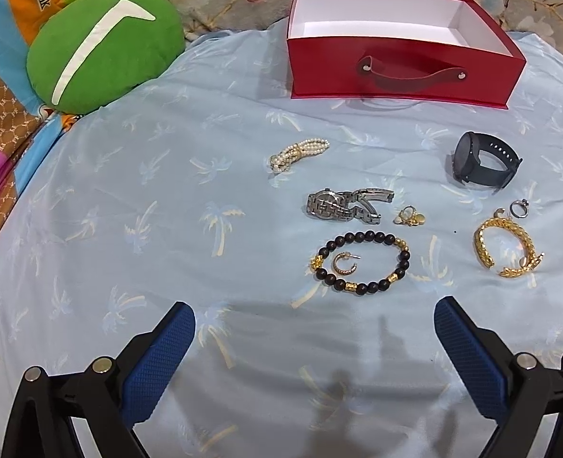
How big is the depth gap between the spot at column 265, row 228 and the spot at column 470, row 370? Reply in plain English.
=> 0.175 m.
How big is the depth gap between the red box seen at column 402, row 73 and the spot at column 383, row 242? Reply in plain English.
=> 0.082 m.
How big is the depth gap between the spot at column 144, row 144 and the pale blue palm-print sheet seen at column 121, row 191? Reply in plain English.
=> 0.050 m.
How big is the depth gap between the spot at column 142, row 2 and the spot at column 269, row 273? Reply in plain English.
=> 0.219 m.
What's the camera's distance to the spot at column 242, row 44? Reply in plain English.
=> Around 0.475 m.
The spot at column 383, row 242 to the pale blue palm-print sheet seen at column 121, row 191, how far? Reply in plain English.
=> 0.285 m
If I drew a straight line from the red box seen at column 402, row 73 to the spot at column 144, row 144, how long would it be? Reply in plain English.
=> approx 0.347 m
